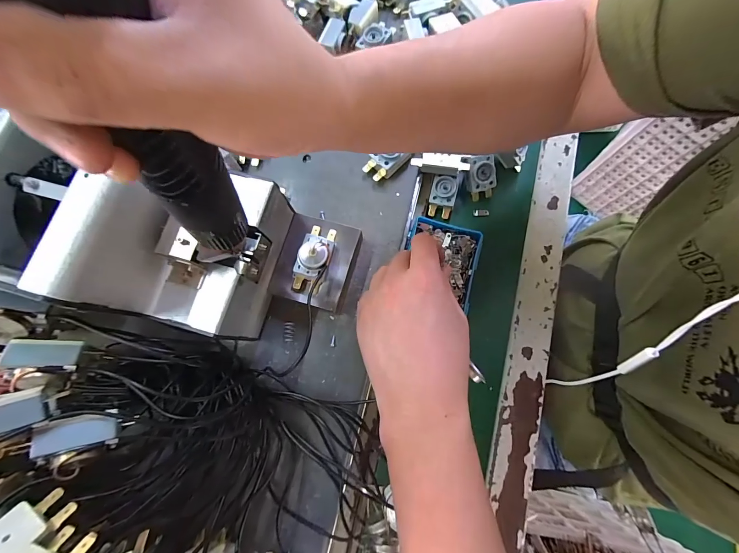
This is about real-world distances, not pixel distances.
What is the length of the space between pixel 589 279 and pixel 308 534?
0.359 m

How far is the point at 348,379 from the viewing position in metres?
0.298

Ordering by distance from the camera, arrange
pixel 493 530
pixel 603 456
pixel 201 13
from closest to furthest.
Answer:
pixel 201 13
pixel 493 530
pixel 603 456

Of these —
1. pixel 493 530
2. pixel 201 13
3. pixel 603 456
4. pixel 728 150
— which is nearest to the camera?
pixel 201 13

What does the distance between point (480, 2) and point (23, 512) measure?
0.556m

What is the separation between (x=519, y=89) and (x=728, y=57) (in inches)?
3.98

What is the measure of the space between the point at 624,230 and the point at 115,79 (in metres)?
0.460

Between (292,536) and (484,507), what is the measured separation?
7.00 inches

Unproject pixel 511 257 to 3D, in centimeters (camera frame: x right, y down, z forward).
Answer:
(15.0, -2.1, 34.2)

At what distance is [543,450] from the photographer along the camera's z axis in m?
0.394

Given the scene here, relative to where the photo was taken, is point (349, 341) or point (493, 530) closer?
point (493, 530)

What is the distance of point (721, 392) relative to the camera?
7.27 inches

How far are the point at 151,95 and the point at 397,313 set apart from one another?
6.56 inches

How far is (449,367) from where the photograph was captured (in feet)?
0.655

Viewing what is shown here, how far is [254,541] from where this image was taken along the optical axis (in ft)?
0.881

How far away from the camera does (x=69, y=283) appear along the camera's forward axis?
181 millimetres

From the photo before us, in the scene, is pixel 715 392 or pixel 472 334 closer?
pixel 715 392

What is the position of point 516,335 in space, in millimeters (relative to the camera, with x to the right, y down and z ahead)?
(148, 60, 327)

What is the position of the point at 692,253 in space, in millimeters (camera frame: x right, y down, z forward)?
(211, -15, 212)

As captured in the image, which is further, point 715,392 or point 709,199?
point 709,199

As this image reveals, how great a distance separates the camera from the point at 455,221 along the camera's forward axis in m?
0.359

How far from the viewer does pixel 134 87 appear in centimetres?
7.7

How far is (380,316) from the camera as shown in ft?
0.716
